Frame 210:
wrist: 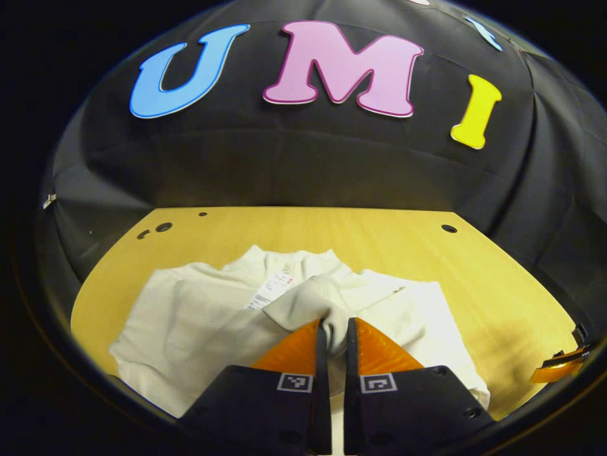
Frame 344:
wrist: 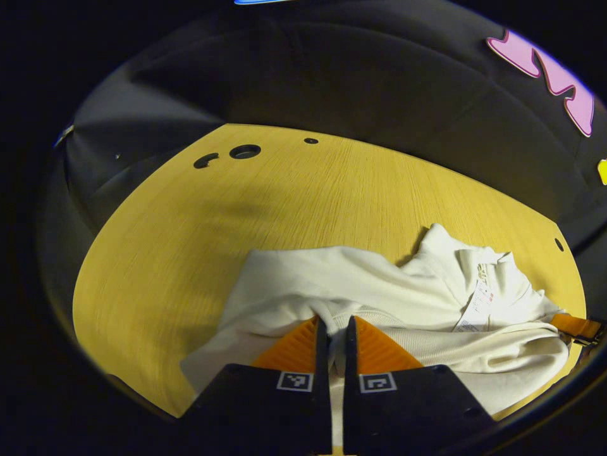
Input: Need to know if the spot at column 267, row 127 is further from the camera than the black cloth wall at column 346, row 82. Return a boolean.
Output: true
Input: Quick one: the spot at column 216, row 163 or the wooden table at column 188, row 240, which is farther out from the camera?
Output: the spot at column 216, row 163
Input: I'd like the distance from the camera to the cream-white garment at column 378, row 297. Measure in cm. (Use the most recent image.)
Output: 14.7cm
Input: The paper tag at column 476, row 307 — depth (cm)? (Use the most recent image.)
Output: 13.3cm
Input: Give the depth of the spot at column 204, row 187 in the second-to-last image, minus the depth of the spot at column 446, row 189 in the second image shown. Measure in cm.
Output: 24.5cm
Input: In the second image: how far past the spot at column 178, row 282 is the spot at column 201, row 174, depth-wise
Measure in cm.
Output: 11.2cm
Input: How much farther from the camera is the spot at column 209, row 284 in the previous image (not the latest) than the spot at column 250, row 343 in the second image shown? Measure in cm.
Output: 17.4cm
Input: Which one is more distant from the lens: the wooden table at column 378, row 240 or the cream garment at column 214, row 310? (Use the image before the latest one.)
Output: the wooden table
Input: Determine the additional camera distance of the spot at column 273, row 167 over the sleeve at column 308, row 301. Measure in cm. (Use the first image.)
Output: 34.1cm
